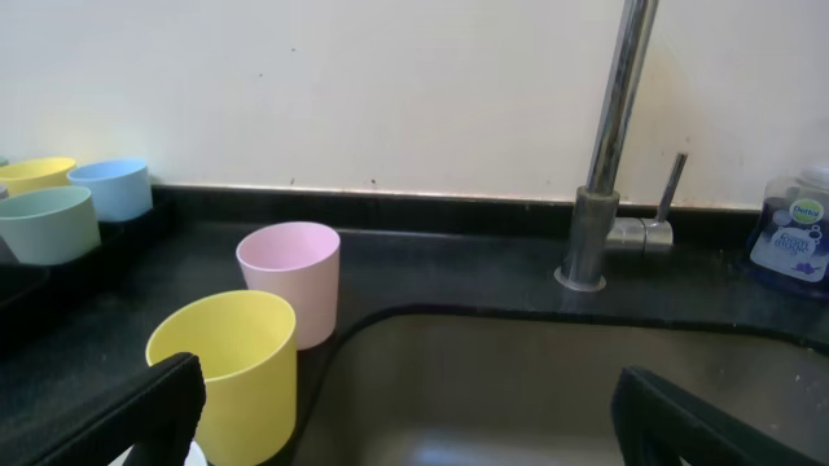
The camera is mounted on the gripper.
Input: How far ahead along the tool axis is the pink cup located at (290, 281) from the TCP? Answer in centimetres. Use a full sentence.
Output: In the gripper's forward direction, the gap from the tips to the pink cup located at (290, 281) measures 17.0cm.
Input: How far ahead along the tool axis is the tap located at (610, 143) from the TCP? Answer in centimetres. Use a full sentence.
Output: In the gripper's forward direction, the gap from the tips to the tap located at (610, 143) measures 28.5cm.
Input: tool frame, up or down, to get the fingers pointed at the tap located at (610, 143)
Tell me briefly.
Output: The gripper should go down.
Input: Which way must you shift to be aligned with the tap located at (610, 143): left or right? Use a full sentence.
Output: The side of the gripper that the tap located at (610, 143) is on is the right.
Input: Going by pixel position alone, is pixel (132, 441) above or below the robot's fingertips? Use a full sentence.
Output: Pixel (132, 441) appears below the robot's fingertips in the image.
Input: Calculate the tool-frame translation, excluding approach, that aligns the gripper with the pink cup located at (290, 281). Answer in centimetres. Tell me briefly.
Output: Move 8.8cm to the left and 9.3cm down.
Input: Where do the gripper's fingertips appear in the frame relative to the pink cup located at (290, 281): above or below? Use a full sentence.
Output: The gripper's fingertips appear below the pink cup located at (290, 281) in the frame.
